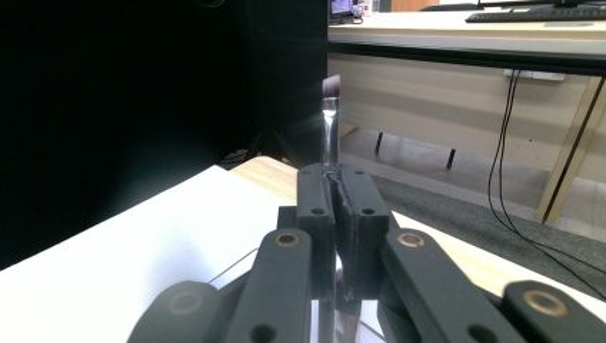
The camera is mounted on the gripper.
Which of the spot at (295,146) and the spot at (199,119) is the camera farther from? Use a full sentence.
Of the pair the spot at (295,146) and the spot at (199,119), the one farther out is the spot at (295,146).

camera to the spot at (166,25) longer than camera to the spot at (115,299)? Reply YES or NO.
YES

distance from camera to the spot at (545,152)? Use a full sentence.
The spot at (545,152) has a depth from the camera of 1147mm.

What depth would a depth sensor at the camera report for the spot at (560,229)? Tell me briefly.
The camera depth at the spot at (560,229) is 1254mm.

